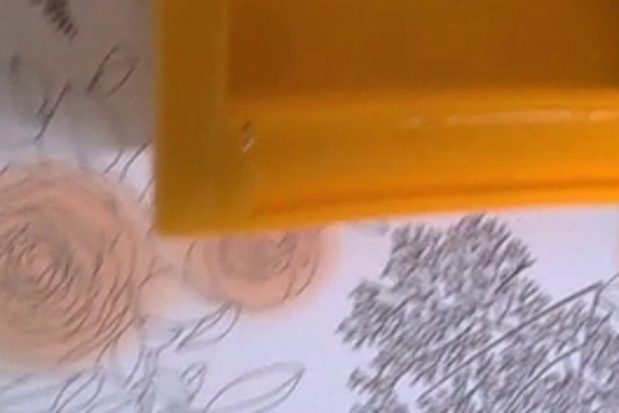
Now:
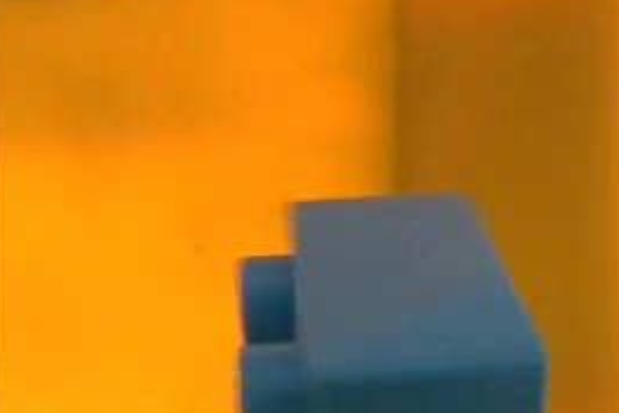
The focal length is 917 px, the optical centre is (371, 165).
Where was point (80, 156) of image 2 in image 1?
out of view
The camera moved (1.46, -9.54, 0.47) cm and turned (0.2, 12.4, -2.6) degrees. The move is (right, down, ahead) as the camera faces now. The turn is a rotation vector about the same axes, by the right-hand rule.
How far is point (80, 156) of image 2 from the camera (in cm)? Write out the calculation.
Same point in image 1: out of view, so can't triangulate
Depth by eye ≈ 18.3 cm
